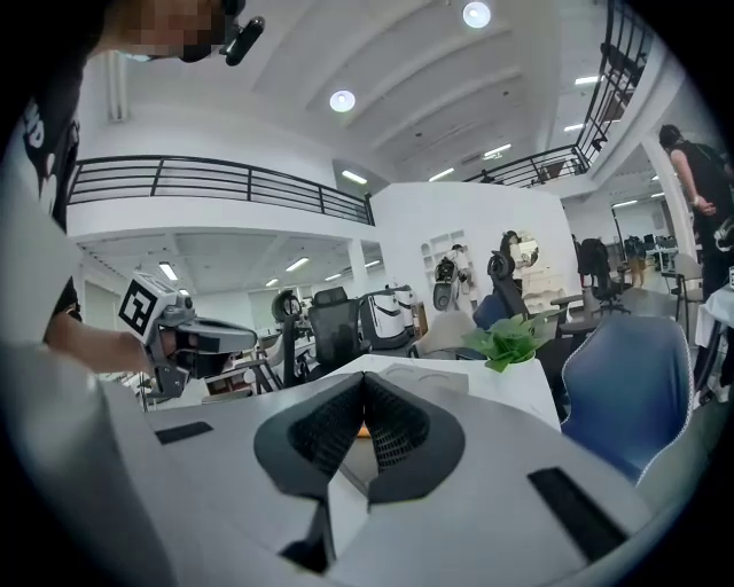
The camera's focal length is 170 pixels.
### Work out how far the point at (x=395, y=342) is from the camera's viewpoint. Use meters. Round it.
2.76 m.

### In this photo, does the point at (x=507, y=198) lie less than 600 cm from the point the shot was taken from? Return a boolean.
True

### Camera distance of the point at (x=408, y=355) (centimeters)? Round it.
112 cm.

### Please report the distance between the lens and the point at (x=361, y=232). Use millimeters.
3884 mm.

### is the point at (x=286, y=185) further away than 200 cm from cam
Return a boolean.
True

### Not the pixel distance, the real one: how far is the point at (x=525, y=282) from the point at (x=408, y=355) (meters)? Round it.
2.74 m.

